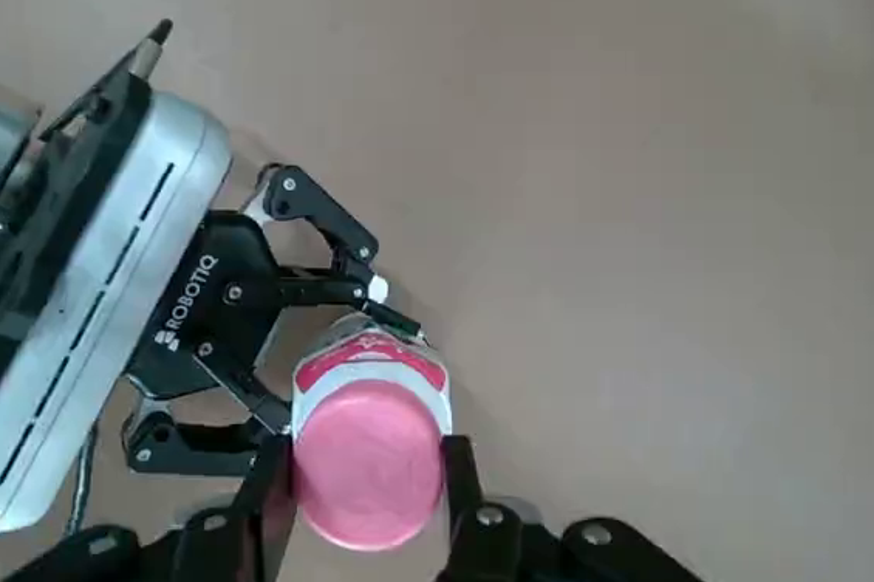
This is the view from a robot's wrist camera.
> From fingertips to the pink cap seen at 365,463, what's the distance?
1.7cm
